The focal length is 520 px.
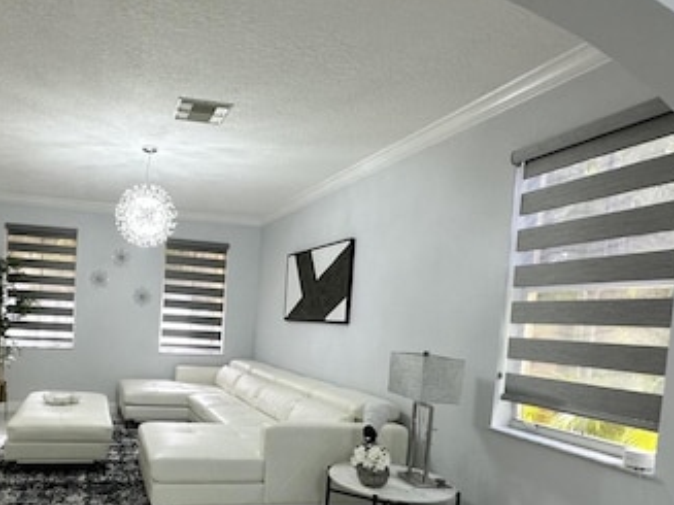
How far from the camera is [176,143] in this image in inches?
156

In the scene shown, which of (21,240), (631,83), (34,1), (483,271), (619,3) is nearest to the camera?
(619,3)

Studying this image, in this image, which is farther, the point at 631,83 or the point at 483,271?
the point at 483,271

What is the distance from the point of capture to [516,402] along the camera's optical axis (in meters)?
2.91

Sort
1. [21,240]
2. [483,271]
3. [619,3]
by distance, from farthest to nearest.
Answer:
[21,240]
[483,271]
[619,3]

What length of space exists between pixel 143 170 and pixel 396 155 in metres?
2.18

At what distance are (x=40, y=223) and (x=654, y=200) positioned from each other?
5.62m

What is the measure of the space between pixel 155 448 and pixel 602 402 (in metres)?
2.24

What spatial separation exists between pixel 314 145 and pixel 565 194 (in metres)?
1.81

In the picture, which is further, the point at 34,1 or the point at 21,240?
the point at 21,240

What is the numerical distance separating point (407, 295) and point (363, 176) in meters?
1.25

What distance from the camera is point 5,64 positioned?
2662 millimetres

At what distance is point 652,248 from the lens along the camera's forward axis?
8.25ft

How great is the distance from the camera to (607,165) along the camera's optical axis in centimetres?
277

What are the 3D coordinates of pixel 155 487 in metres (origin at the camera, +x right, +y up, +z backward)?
(-1.03, -1.34, -2.67)

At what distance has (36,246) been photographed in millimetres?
5623

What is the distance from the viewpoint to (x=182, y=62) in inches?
110

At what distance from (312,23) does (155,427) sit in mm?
2530

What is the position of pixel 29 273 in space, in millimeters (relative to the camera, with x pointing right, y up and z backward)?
(-3616, -204, -5551)

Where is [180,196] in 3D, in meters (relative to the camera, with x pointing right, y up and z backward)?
(-1.74, 0.59, -5.62)

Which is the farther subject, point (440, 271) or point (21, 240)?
point (21, 240)

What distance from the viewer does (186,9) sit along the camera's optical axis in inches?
92.2

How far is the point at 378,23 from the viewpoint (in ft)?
8.43
